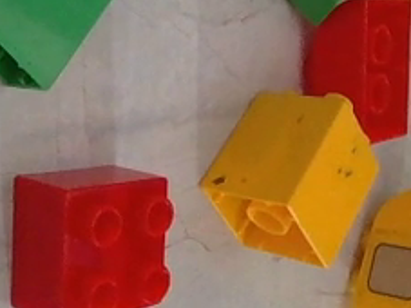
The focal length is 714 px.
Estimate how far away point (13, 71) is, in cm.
15.4
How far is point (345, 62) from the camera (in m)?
0.23
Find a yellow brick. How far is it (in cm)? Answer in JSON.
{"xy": [290, 176], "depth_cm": 19.3}
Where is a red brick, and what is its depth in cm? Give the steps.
Pixel: (91, 243)
Endpoints: (11, 248), (165, 248)
Size in pixels = 165 - 11 = 154 px
Physical size ≈ 3.6 cm
Depth = focal length * physical size / size in pixels = 714 * 3.6 / 154 = 16.7 cm
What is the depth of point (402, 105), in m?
0.24
